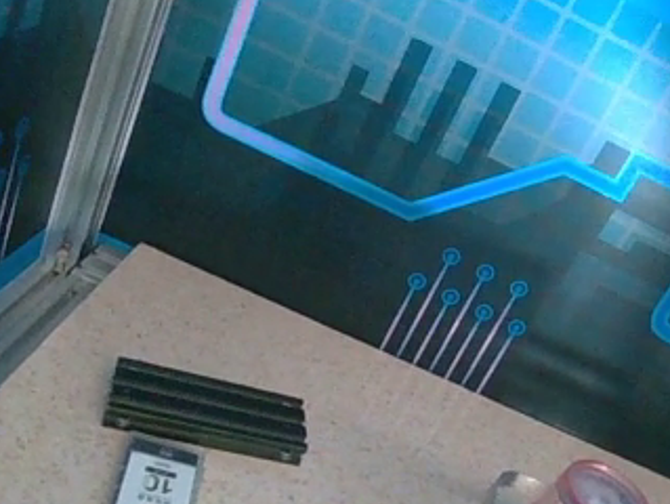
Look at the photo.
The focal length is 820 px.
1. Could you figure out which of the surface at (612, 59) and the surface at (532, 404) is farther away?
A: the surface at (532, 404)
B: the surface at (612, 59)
A: the surface at (532, 404)
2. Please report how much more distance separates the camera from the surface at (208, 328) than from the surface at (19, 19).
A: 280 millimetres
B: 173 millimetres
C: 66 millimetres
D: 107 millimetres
B: 173 millimetres
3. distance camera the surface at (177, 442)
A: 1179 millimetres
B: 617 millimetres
B: 617 millimetres
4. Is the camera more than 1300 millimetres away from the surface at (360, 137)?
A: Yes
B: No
B: No
